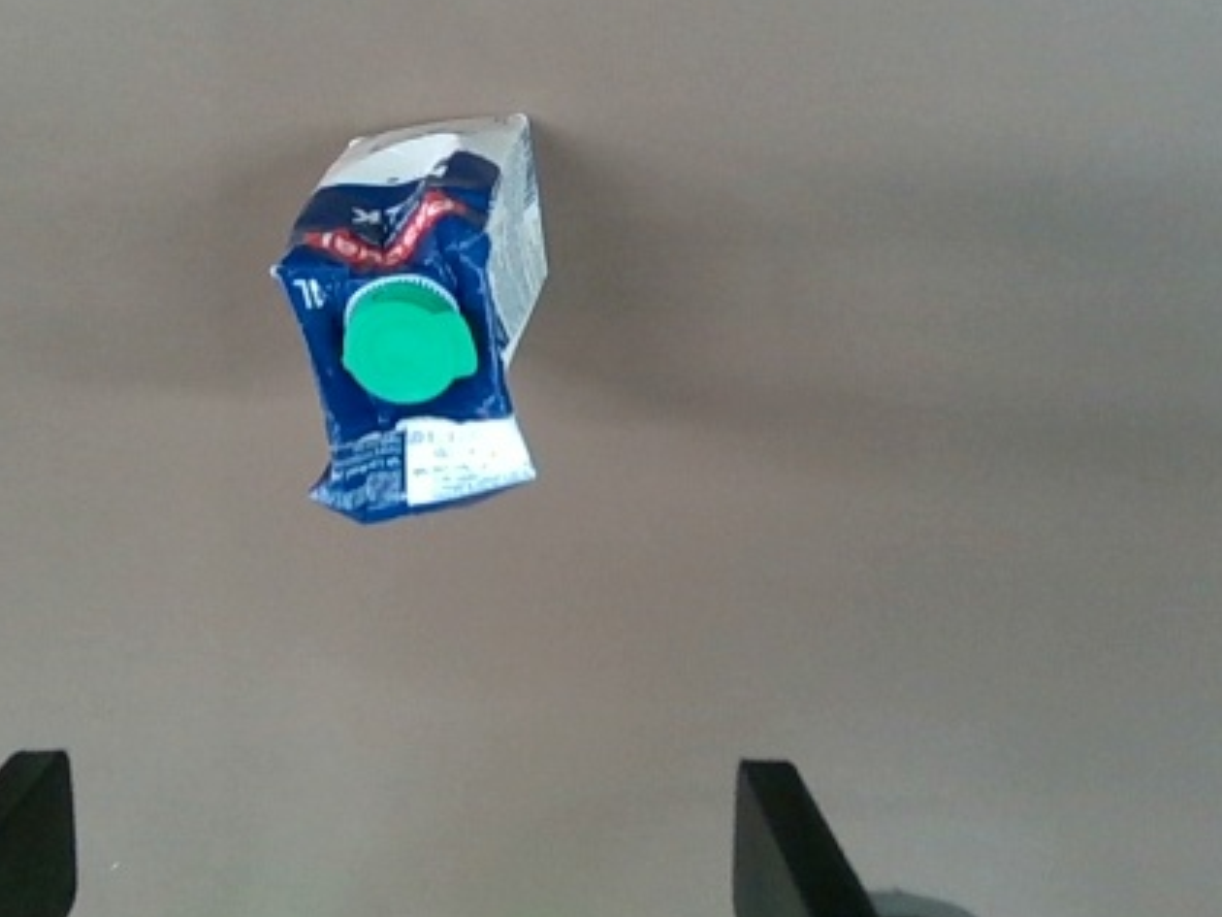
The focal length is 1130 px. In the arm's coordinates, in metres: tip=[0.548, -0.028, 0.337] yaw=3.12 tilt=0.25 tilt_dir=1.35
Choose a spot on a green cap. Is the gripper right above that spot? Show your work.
Green cap: pixel (408, 344)
Spot straight below the gripper: (470, 408)
Gap right in the picture ≈ -0.015 m
Gap up in the picture ≈ 0.020 m
Picture right, in the arm's axes = (cos(yaw), sin(yaw)) = (cos(3.12), sin(3.12)) = (-1.000, 0.022)
Picture up, in the arm's axes = (-sin(yaw), cos(yaw)) = (-0.022, -1.000)
Move = gap right × picture right + gap up × picture up = -0.015 × (-1.000, 0.022) + 0.020 × (-0.022, -1.000) = (0.015, -0.020) m
Goal = tip + move = (0.548, -0.028) + (0.015, -0.020) = (0.563, -0.048) m
Length of the move = √(0.015² + (-0.020)²) = 0.025 m
Lined up (within 0.02 m)? 0.025 ≥ 0.02, so no
